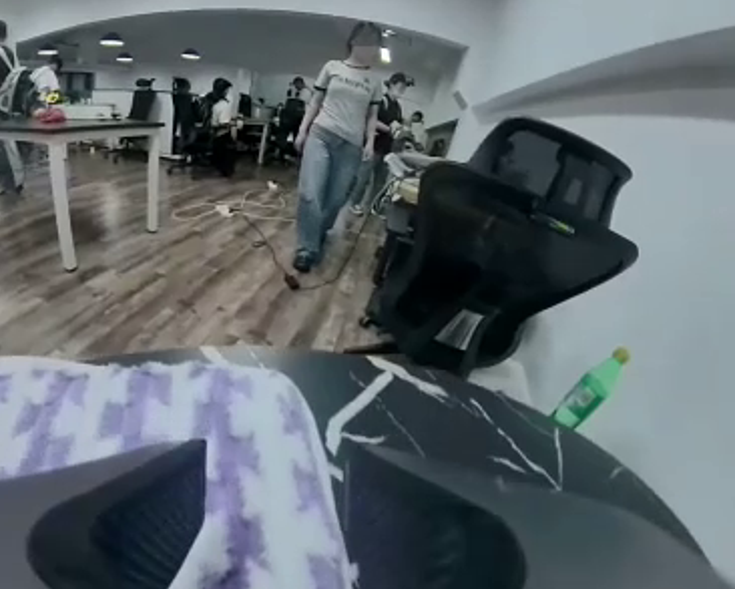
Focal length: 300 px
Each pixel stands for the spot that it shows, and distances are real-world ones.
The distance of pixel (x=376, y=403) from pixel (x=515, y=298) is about 69.7 centimetres.
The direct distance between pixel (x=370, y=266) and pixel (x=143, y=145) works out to 392.7 centimetres.
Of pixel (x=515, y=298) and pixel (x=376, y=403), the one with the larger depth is pixel (x=515, y=298).
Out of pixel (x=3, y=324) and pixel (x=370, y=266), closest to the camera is pixel (x=3, y=324).
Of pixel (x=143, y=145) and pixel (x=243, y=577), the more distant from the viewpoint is pixel (x=143, y=145).
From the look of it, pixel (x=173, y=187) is 265.8 centimetres from the camera.
